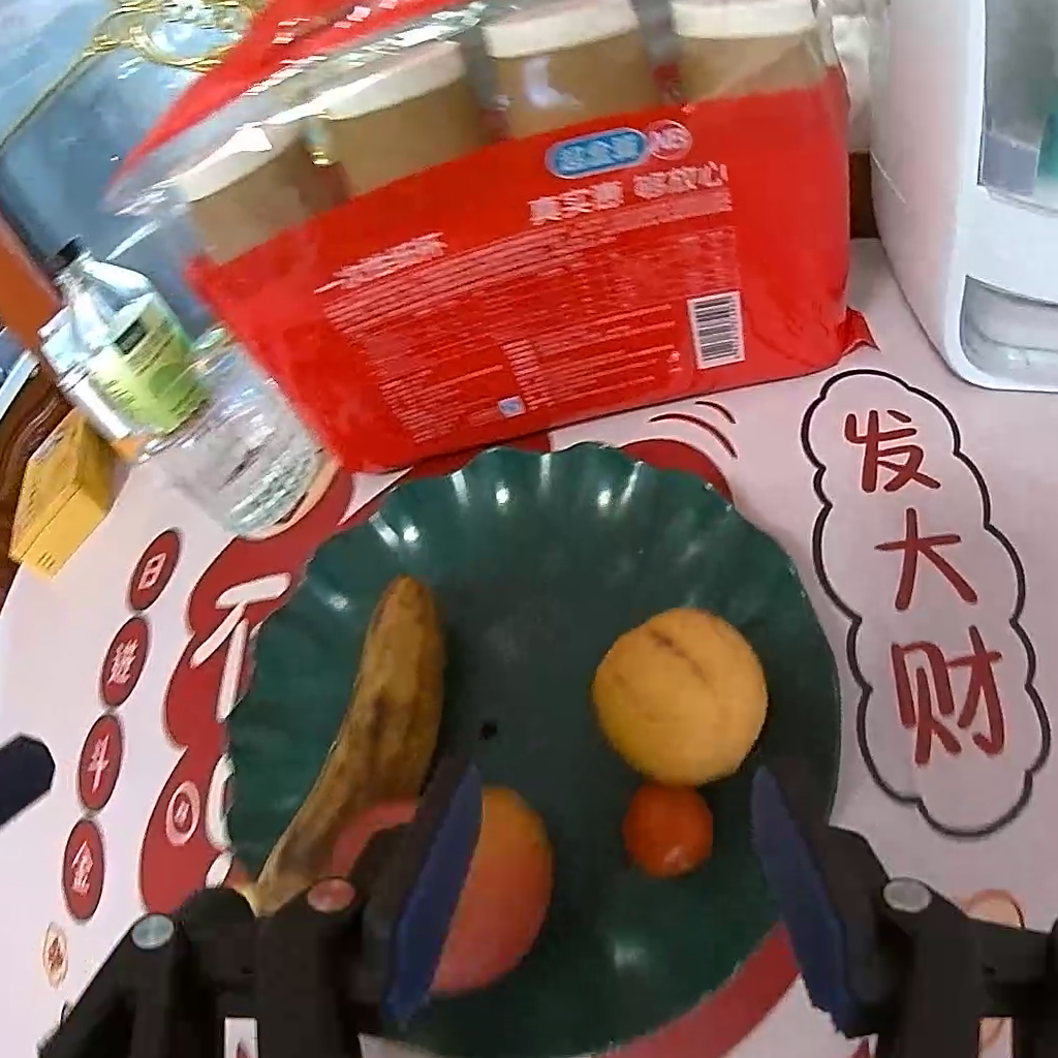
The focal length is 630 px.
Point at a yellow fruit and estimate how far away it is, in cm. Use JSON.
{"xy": [682, 698], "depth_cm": 17.2}
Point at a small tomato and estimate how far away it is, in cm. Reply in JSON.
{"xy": [668, 830], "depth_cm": 18.0}
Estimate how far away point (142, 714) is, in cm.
28.5
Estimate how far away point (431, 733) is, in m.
0.22
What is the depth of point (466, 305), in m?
0.23
